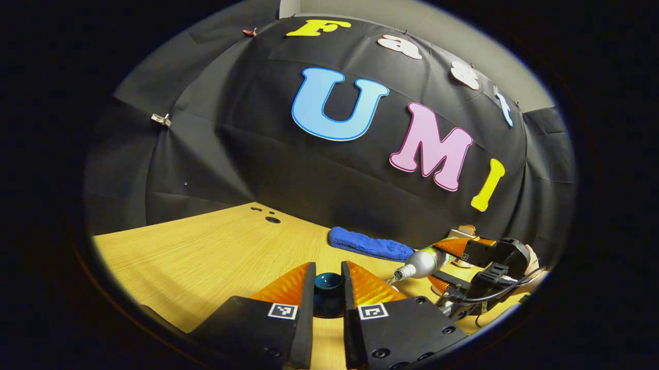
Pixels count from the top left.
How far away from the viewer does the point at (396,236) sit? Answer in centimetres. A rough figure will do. 70 cm
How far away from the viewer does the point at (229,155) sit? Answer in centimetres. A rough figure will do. 61 cm
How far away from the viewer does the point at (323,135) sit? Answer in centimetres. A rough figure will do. 61 cm
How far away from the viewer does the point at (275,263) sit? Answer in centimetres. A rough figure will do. 29 cm
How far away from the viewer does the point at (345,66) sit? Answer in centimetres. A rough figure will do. 55 cm
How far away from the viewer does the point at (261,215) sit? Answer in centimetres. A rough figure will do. 58 cm
